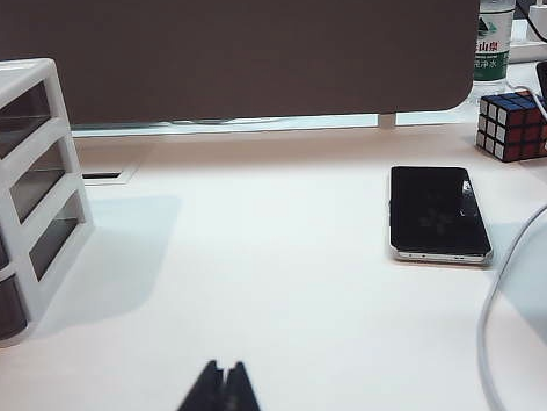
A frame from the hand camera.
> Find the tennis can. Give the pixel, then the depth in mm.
The camera can't see the tennis can from here.
> Camera-to-spot at pixel (224,149) range?
Measured from the camera, the spot at pixel (224,149) is 653 mm away.
